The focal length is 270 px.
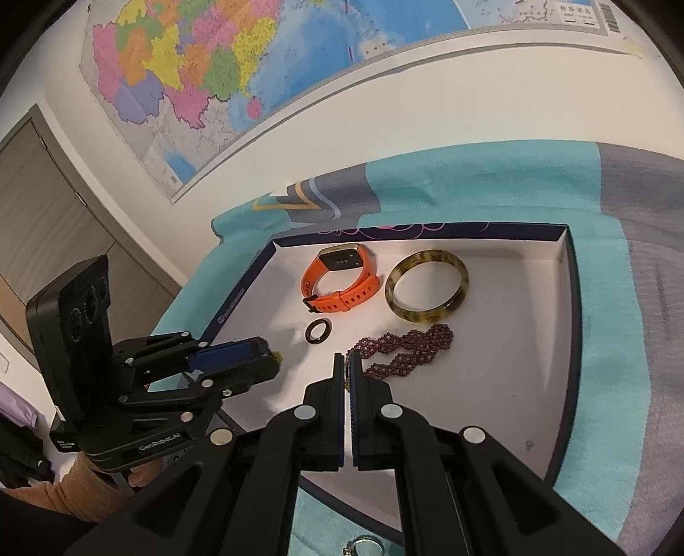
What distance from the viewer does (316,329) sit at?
214 mm

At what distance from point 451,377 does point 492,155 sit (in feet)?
0.659

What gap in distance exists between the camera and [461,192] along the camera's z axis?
24.0 cm

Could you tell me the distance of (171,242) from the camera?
95.4 centimetres

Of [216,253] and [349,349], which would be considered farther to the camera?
[216,253]

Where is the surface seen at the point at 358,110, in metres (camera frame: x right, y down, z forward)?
(0.017, -0.183, 0.248)

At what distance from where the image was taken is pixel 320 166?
13.25 inches

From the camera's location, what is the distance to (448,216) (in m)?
0.242

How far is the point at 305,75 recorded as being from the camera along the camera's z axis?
0.759ft

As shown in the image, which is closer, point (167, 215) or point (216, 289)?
point (216, 289)

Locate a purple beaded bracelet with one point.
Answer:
(408, 345)

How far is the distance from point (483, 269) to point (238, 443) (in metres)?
0.177

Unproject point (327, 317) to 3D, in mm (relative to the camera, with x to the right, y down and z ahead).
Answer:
(-12, 33, 215)

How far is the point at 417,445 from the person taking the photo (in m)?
0.058

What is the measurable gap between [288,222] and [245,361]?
30.7cm

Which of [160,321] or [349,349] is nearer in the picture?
[349,349]

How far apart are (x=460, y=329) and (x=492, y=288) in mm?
37

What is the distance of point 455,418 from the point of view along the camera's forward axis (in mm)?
116
